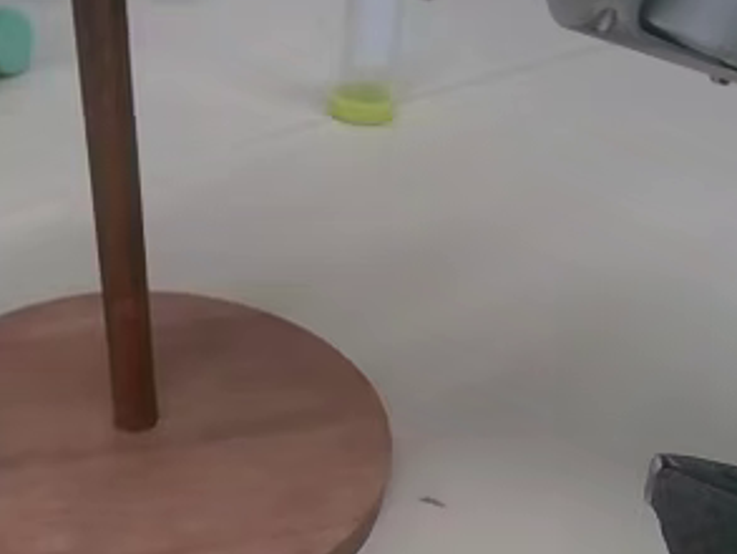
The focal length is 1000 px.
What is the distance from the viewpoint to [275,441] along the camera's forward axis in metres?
0.264

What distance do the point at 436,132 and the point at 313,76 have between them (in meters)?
0.095

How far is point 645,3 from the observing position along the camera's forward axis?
210 millimetres

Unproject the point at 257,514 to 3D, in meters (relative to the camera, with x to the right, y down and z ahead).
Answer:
(-0.027, 0.058, 0.238)

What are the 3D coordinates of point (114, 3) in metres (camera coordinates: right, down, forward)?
(-0.051, -0.054, 0.202)

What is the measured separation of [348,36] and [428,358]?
23.2 cm

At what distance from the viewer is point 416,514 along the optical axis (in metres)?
0.262

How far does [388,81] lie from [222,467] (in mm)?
307

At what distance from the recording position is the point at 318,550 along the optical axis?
9.08 inches

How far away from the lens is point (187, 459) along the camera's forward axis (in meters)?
0.253

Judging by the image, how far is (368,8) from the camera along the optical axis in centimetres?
50.0

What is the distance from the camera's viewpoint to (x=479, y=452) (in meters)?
0.290

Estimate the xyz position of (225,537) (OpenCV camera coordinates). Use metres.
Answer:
(-0.034, 0.062, 0.230)

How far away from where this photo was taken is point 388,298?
36.0 cm

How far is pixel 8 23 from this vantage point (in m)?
0.522
